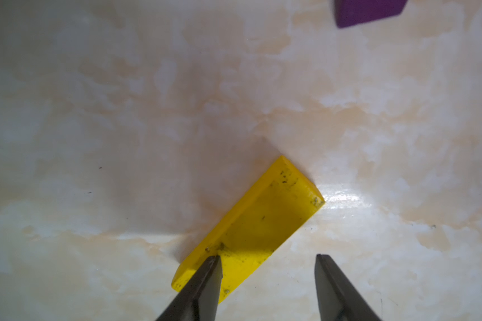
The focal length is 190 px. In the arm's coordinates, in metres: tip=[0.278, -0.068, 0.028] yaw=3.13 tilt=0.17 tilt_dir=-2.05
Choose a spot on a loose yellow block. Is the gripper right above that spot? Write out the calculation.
Loose yellow block: at (250, 224)
Going straight down, the gripper lands at: (265, 260)
Offset right in the picture ≈ -0.007 m
Offset up in the picture ≈ 0.021 m
Picture right, in the arm's axes = (cos(yaw), sin(yaw)) = (cos(3.13), sin(3.13)) = (-1.000, 0.012)
Picture up, in the arm's axes = (-sin(yaw), cos(yaw)) = (-0.012, -1.000)
Move = offset right * picture right + offset up * picture up = -0.007 * (-1.000, 0.012) + 0.021 * (-0.012, -1.000) = (0.007, -0.021) m
New position = tip + move = (0.278, -0.068) + (0.007, -0.021) = (0.285, -0.089) m
Length of the move = sqrt(0.007^2 + (-0.021)^2) = 0.022 m
Lined up (within 0.02 m)? 0.022 >= 0.02, so no
